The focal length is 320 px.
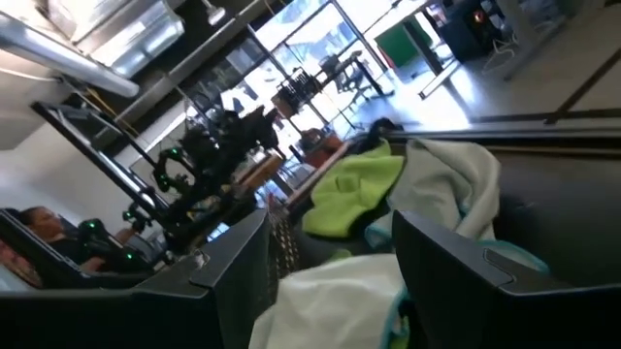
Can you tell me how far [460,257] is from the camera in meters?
0.071

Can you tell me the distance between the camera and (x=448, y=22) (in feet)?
10.963

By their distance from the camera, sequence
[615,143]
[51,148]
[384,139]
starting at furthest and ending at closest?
1. [51,148]
2. [384,139]
3. [615,143]

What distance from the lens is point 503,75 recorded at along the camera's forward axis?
2660 millimetres

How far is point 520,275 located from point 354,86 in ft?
14.757

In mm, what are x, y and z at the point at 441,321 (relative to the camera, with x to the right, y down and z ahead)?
(33, 36, 77)

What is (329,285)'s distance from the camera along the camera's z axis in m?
0.385

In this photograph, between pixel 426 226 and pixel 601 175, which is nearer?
pixel 426 226

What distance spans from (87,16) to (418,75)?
3.838 m

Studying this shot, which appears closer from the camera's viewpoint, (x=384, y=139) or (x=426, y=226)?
(x=426, y=226)

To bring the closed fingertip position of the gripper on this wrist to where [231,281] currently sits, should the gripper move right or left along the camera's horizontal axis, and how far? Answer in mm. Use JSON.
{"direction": "left", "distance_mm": 27}

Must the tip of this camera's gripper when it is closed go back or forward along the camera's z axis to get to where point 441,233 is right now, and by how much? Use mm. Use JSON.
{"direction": "back", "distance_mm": 24}

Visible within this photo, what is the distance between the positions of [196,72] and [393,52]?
2.672 meters

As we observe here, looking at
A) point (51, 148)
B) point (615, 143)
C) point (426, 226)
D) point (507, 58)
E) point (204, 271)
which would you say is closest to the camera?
point (204, 271)

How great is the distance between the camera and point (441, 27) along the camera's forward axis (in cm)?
345.8

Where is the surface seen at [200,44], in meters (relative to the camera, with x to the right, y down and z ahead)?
(-1.474, -1.758, 4.259)

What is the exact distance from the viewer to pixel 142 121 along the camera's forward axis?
170.67 inches

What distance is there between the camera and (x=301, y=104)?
4282mm

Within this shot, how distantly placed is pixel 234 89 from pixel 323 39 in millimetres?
1399

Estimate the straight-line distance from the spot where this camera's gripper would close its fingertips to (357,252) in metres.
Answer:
0.394

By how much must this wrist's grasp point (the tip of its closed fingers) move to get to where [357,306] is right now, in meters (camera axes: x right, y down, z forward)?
(0.041, 0.124, 0.227)

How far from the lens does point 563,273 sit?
25.0 cm

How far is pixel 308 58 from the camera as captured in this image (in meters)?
4.301

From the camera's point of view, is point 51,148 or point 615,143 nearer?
point 615,143

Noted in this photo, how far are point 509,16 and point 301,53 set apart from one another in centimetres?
248.7

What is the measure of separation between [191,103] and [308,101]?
160.8cm

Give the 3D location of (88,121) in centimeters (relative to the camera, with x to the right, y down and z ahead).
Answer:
(-174.1, -41.1, 247.2)
